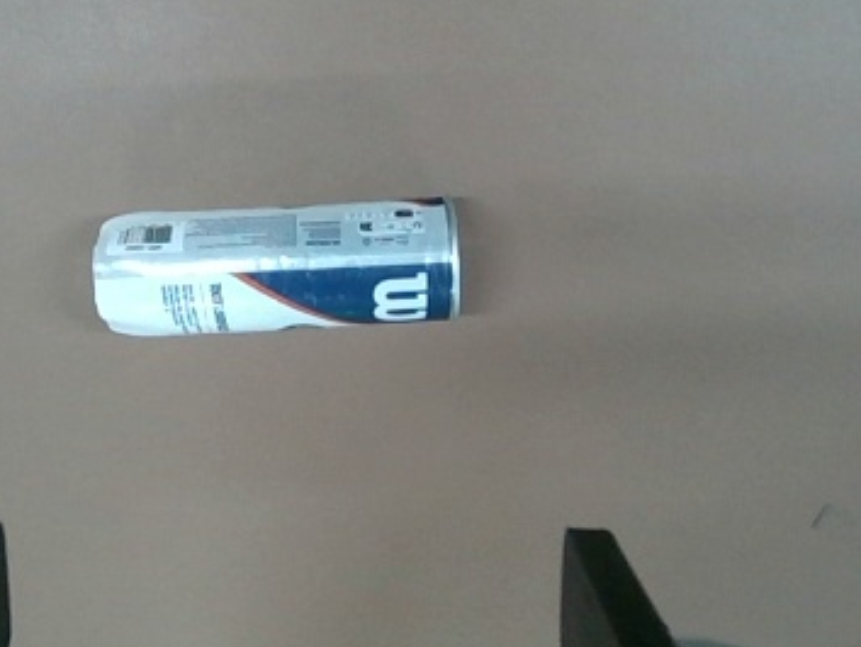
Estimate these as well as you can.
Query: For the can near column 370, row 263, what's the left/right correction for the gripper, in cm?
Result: Right by 2.5 cm
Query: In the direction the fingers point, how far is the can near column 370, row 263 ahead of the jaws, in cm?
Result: 37.2 cm
